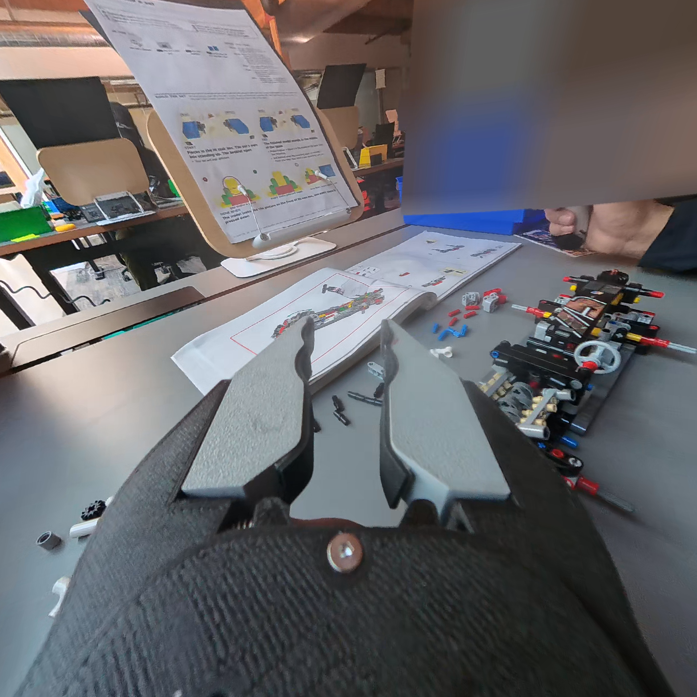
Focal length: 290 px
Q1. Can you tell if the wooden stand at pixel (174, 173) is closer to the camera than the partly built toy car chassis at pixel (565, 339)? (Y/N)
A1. N.

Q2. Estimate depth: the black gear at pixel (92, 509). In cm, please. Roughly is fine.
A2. 19

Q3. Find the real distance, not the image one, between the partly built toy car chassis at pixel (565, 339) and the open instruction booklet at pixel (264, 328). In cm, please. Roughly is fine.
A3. 30

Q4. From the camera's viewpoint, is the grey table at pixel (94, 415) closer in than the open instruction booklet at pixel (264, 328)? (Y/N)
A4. Y.

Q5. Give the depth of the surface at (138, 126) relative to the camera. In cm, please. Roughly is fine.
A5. 483

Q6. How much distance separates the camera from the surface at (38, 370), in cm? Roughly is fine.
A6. 36

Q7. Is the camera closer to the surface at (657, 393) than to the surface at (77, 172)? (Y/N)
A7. Y.

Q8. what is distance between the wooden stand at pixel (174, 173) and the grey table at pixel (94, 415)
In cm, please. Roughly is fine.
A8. 35

